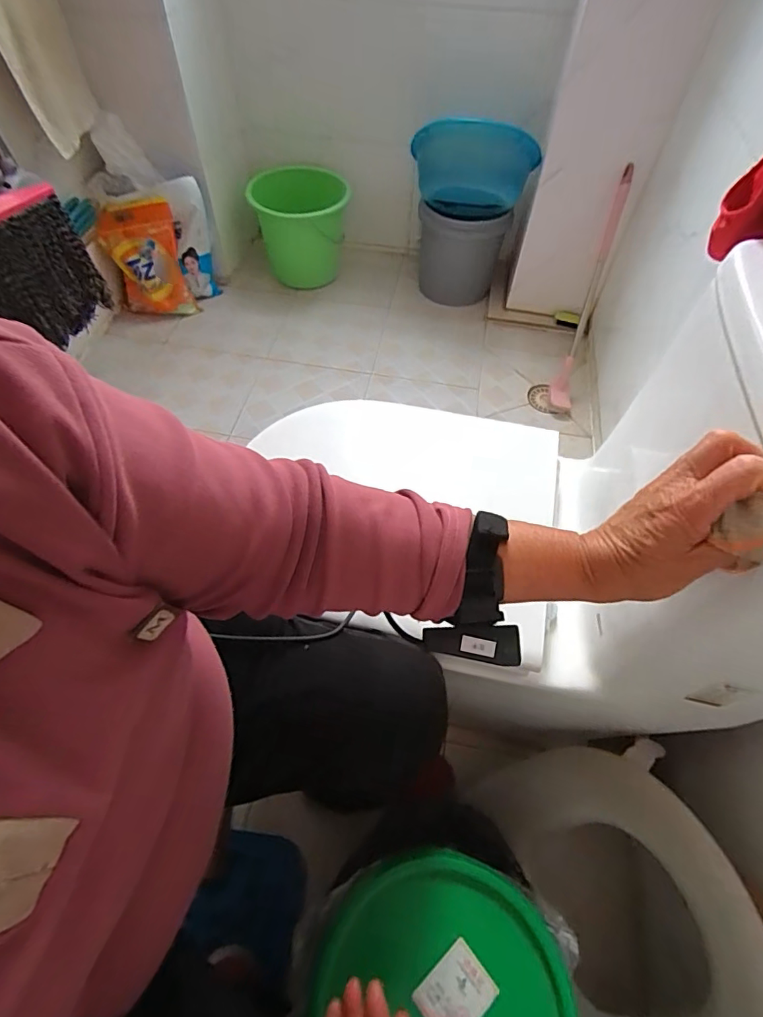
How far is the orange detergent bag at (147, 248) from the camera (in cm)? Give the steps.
Edge pixels: (128, 198), (161, 315)
Actual size ≈ 35.6 cm
Size in the image = √((161 - 128)² + (315 - 198)²) = 122 px
Focal length ≈ 500 px
Distance = focal length × actual size / size in the image = 500 × 35.6 / 122 = 145.9 cm
